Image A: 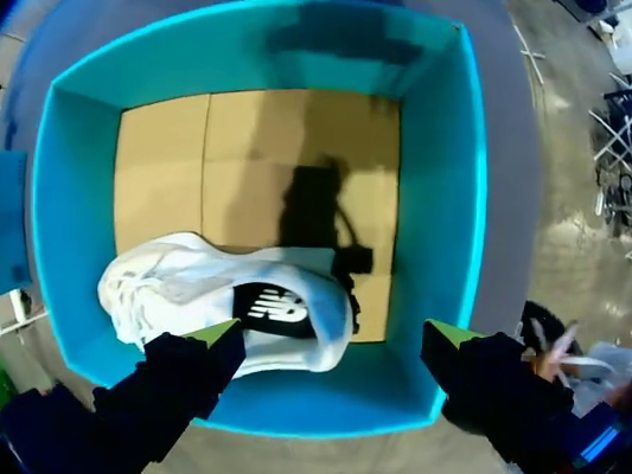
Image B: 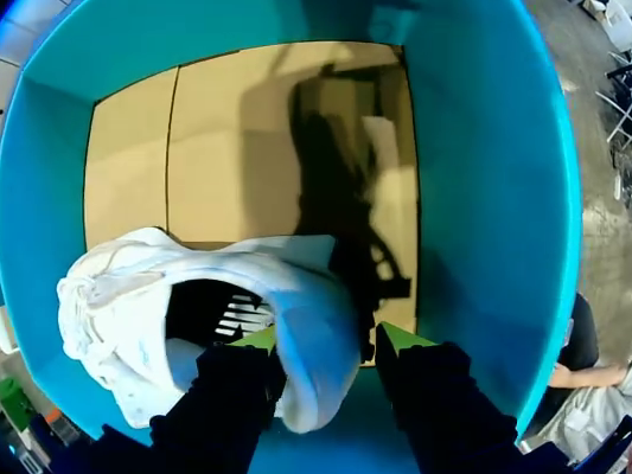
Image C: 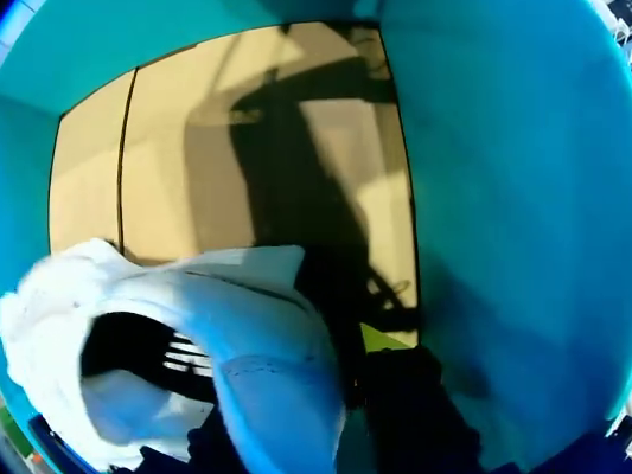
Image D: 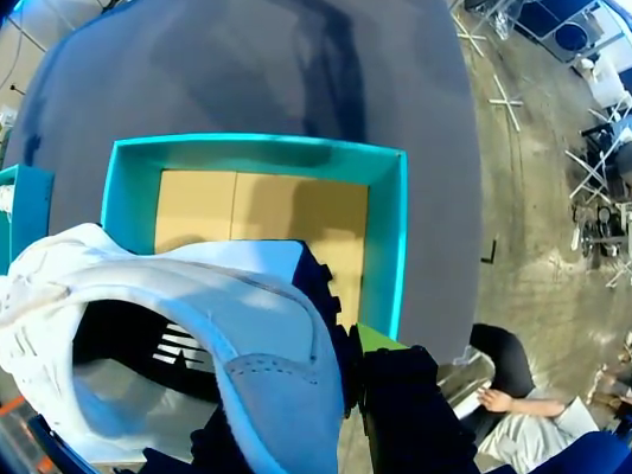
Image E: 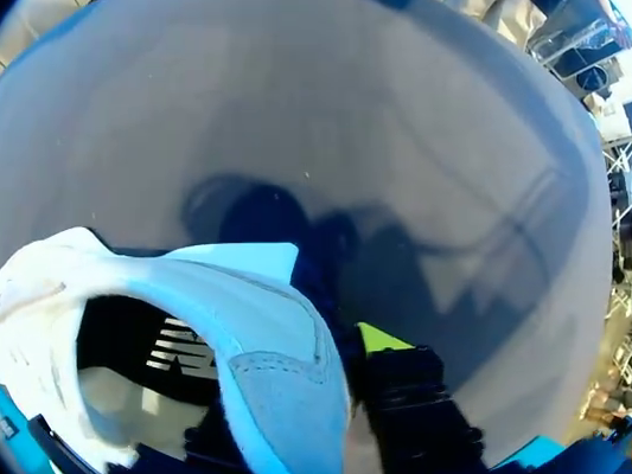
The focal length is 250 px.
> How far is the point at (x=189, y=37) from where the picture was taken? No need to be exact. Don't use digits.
Fourteen centimetres
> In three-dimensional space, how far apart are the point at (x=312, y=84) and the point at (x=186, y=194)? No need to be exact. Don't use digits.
Eleven centimetres
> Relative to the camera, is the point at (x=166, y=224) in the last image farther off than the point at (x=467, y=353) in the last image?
No
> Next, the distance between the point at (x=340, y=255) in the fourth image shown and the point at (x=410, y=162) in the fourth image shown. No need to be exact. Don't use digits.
Twenty centimetres
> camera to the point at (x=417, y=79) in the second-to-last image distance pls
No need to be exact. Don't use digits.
Forty centimetres
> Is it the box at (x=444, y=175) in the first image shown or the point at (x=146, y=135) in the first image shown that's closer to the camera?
The box at (x=444, y=175) in the first image shown
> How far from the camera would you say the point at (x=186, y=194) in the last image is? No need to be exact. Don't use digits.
Fourteen centimetres
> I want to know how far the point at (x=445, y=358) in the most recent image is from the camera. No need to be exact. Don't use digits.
Sixteen centimetres
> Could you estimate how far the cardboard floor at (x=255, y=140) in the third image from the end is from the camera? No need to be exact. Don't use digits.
Fifteen centimetres
